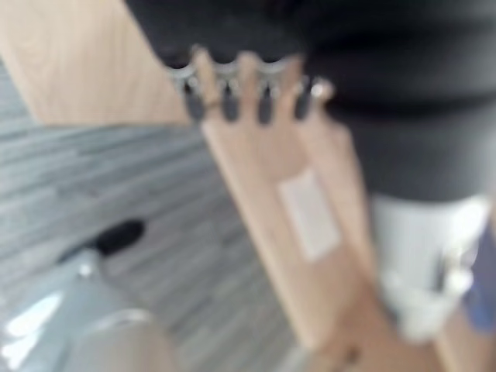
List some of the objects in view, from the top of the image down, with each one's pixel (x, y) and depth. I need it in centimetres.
- white rectangular card: [308, 208]; 70.8 cm
- shiny silver object: [425, 250]; 10.7 cm
- shiny silver object: [75, 319]; 18.5 cm

